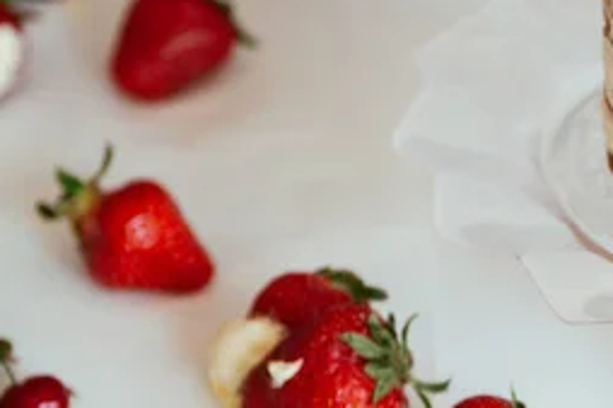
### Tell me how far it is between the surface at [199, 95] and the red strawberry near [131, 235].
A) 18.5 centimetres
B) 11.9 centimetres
B

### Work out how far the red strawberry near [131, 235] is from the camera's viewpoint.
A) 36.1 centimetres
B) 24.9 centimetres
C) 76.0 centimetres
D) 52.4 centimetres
C

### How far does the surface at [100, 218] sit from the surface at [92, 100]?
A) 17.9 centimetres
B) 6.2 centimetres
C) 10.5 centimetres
C

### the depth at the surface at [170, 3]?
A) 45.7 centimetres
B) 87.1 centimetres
B

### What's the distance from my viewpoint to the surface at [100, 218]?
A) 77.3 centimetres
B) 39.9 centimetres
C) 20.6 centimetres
A

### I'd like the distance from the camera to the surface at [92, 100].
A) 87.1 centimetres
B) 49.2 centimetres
A

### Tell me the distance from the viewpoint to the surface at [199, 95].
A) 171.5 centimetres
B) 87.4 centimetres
B

